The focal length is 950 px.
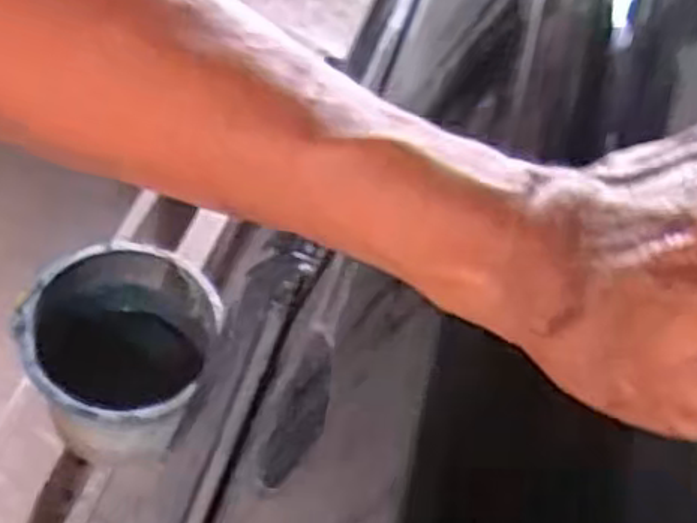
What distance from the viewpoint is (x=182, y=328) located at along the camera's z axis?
53.05 inches

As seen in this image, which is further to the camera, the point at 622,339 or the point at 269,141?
the point at 269,141

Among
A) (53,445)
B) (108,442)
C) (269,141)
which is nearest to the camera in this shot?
(269,141)

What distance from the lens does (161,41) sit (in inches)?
11.05

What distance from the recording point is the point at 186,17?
28.4 centimetres

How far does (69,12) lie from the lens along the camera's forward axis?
0.278m

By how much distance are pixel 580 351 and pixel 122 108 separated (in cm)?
15.0

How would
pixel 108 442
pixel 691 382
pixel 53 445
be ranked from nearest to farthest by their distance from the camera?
pixel 691 382, pixel 108 442, pixel 53 445

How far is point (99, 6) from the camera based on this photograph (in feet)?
0.910

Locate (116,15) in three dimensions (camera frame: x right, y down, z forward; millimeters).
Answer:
(-69, -73, 279)

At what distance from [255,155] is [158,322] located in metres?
1.091

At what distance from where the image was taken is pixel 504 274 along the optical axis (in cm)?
27.1

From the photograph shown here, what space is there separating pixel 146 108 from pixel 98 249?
3.383 ft

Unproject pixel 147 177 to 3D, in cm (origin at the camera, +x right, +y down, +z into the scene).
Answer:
(-6.4, -2.7, 29.8)

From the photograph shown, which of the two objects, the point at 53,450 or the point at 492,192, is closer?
the point at 492,192

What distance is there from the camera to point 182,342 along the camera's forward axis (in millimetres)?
1346

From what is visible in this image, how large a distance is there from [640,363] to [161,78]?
0.511 ft

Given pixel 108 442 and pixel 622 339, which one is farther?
pixel 108 442

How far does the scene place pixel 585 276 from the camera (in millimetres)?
260

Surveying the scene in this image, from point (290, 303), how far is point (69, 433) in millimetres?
556

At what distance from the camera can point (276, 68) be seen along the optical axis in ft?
0.933

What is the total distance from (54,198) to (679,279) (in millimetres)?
1726

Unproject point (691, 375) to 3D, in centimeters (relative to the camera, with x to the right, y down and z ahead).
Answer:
(8.7, 2.9, 24.5)
